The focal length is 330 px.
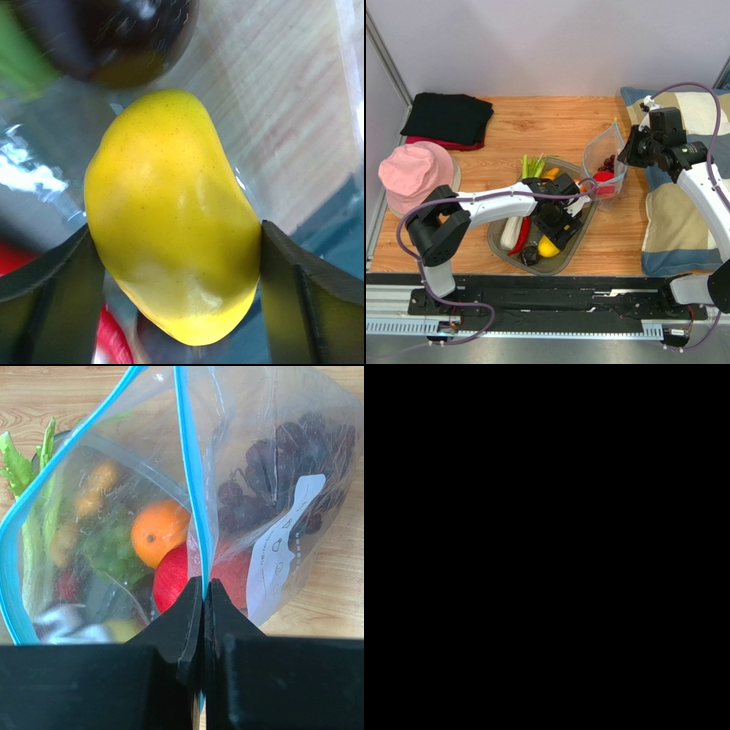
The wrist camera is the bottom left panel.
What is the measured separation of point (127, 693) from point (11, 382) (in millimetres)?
554

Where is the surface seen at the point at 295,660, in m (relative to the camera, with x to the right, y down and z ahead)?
(0.012, 0.011, 0.032)

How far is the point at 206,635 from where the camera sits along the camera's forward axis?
90 mm

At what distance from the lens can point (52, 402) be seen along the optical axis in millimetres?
442

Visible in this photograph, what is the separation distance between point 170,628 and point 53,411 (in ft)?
1.45

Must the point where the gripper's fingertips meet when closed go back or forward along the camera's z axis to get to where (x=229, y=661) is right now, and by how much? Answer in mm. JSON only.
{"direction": "back", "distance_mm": 115}

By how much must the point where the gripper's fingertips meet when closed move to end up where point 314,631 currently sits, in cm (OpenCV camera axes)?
(12.9, 7.0, 18.1)

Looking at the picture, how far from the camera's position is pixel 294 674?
0.03 metres

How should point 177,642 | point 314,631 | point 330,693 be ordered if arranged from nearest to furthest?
point 330,693, point 177,642, point 314,631

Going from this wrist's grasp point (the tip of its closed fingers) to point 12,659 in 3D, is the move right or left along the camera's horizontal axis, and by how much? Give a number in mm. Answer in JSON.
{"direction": "left", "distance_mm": 27}

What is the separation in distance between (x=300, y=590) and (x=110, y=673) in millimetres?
317

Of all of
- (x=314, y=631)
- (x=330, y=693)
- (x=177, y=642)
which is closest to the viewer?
(x=330, y=693)

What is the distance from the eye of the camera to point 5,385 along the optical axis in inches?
18.68

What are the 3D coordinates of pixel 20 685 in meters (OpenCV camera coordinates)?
(-0.016, 0.014, 0.033)

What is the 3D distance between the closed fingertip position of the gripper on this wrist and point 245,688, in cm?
11.8

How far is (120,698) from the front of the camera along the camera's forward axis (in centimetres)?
3.2

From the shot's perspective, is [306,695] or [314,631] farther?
[314,631]

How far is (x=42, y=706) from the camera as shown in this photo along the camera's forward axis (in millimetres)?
32

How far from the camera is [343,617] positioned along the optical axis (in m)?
0.32

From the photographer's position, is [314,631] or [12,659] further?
[314,631]

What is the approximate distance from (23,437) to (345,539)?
441 mm

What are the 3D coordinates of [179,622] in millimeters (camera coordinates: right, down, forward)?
(-1, 21, 93)

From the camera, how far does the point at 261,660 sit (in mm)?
33

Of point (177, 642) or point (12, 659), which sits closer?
point (12, 659)

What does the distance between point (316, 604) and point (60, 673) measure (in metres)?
0.33

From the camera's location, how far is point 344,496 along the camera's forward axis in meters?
0.30
